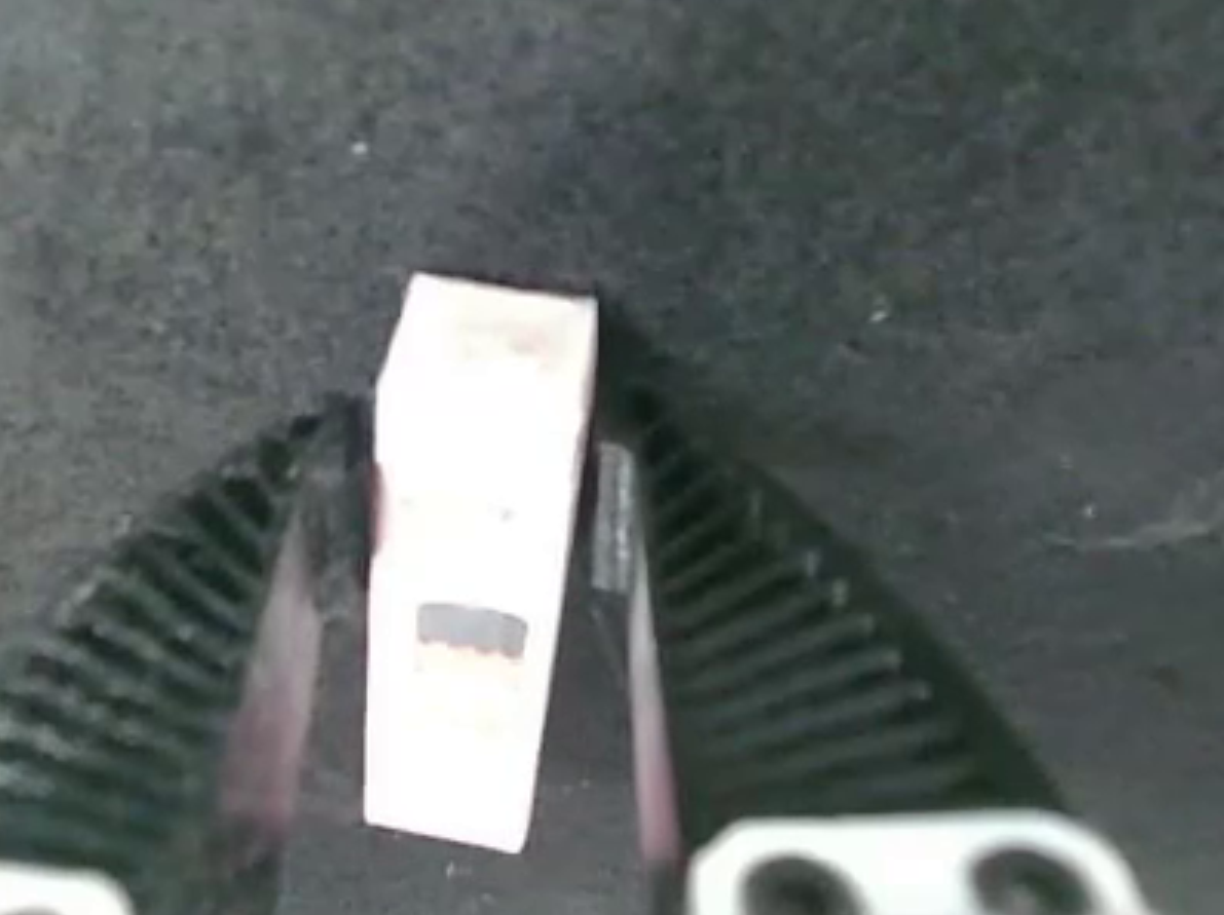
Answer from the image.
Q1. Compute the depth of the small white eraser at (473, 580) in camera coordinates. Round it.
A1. 0.12 meters.

